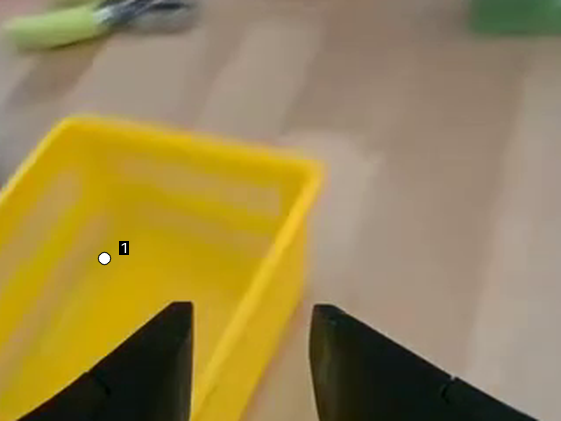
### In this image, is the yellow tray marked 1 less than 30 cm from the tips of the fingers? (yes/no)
Yes

